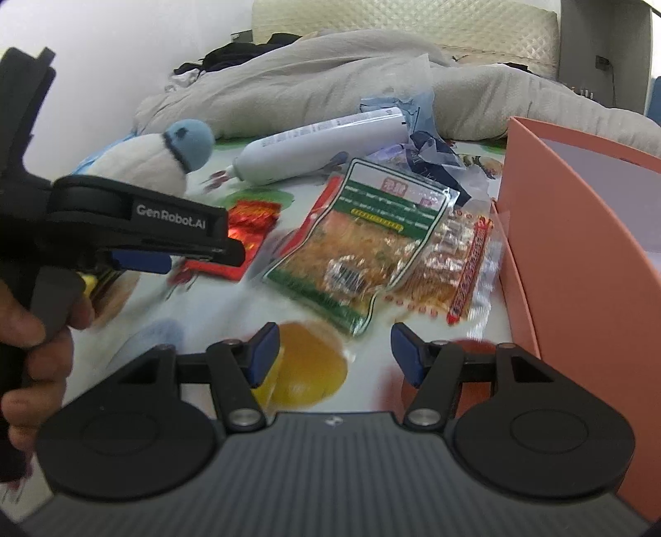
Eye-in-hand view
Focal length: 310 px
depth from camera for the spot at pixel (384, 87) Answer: 45.8 centimetres
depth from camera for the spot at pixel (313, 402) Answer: 16.3 centimetres
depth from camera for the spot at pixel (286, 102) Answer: 48.9 centimetres
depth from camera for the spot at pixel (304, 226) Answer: 27.2 centimetres
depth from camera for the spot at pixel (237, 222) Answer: 28.4 centimetres
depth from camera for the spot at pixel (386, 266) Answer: 22.9 centimetres
